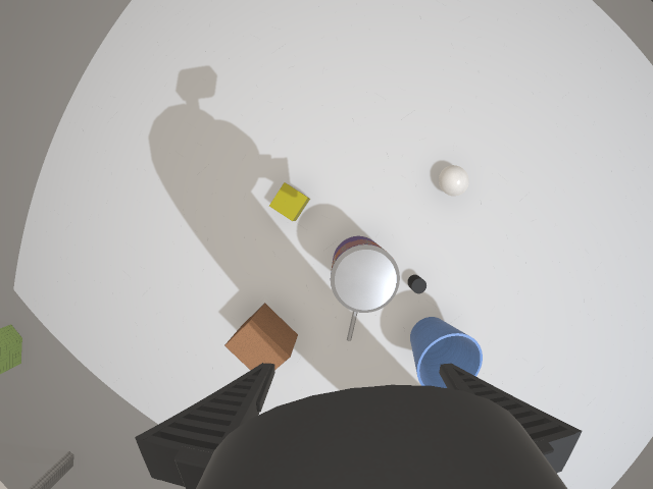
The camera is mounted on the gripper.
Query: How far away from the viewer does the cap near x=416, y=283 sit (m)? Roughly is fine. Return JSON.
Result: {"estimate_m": 0.38}
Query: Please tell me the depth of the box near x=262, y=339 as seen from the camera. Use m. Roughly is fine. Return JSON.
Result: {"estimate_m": 0.35}
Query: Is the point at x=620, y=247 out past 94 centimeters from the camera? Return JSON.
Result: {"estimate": false}
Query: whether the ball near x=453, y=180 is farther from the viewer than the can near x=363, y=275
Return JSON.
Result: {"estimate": true}
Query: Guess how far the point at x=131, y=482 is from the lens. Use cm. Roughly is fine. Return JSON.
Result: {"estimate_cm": 120}
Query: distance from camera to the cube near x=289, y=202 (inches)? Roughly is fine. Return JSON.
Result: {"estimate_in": 15}
